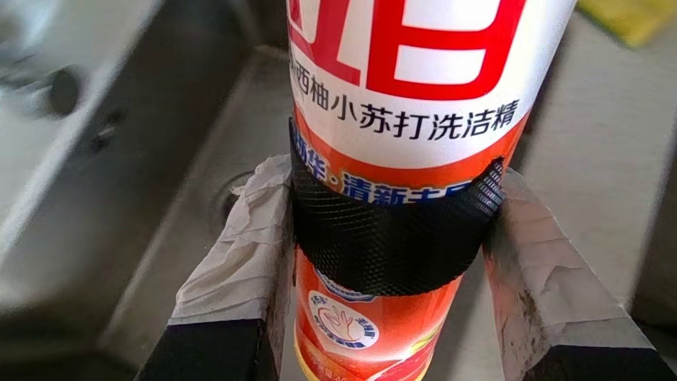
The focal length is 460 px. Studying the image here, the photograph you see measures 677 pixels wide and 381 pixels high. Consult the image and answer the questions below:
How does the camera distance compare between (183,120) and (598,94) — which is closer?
(598,94)

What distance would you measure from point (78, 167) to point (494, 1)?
474 mm

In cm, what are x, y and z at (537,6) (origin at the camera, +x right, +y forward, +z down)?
(3.1, 7.2, -2.9)

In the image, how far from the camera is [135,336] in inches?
22.67

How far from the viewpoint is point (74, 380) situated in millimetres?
459

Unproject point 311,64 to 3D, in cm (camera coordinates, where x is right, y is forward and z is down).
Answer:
(-0.5, 8.4, -2.3)

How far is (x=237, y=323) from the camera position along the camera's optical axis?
0.08 m

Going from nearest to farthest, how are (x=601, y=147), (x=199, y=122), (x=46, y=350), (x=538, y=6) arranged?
1. (x=538, y=6)
2. (x=601, y=147)
3. (x=46, y=350)
4. (x=199, y=122)

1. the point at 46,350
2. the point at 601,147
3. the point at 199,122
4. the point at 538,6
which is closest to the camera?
the point at 538,6

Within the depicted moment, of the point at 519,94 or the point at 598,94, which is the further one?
the point at 598,94

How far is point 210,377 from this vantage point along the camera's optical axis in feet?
0.24

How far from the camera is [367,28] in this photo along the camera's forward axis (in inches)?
2.85

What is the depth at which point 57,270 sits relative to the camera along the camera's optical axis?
47.2 cm

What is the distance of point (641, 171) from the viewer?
366mm

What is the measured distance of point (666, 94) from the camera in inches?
15.11

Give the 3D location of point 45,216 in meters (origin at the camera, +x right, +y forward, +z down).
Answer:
(-0.278, 0.435, 0.025)

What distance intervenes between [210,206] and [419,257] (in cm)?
54.9

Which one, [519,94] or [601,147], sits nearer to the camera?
[519,94]

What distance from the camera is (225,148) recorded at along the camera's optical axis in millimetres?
645

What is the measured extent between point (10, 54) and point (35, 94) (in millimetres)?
37

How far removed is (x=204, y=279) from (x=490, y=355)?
291 mm

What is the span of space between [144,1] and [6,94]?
16.2 cm

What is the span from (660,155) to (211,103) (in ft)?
1.66
